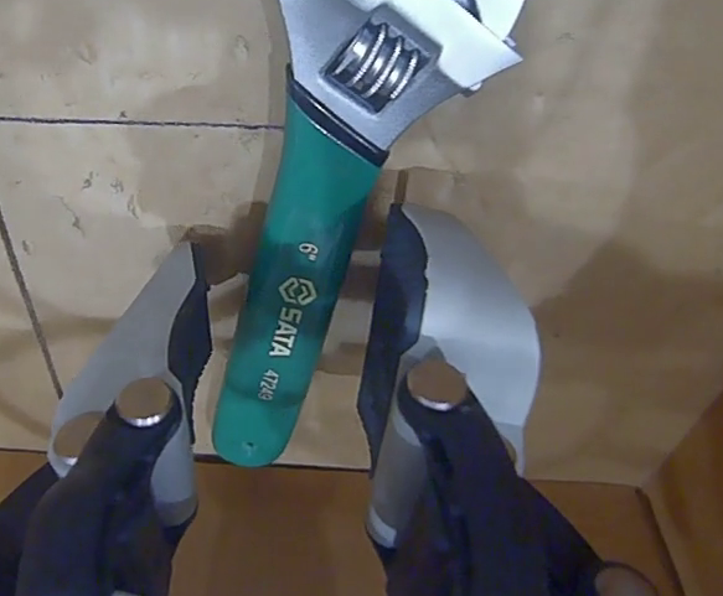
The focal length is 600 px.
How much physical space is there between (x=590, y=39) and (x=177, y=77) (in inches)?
2.75

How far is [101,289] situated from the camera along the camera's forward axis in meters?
0.13

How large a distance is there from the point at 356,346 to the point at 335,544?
6.2 cm

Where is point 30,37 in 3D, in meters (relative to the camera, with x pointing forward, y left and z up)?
(0.092, 0.057, 0.044)

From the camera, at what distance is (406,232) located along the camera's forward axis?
0.373 feet

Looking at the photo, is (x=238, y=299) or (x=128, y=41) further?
(x=238, y=299)

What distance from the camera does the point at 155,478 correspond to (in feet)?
0.27

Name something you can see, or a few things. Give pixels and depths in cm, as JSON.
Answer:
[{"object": "green handle", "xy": [295, 286], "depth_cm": 11.9}]

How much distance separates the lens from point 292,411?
5.61 inches

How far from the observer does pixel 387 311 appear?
0.11 metres

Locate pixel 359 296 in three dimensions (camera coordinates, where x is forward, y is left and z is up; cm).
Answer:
(13.3, 0.2, 0.0)

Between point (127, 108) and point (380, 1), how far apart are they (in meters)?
0.05

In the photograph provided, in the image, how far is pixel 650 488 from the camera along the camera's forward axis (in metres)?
0.19

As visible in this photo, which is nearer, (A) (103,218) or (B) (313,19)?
(B) (313,19)

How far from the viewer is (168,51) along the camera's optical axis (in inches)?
3.76

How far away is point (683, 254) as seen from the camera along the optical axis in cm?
13.0

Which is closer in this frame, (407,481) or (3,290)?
(407,481)

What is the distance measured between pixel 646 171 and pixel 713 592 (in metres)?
0.11
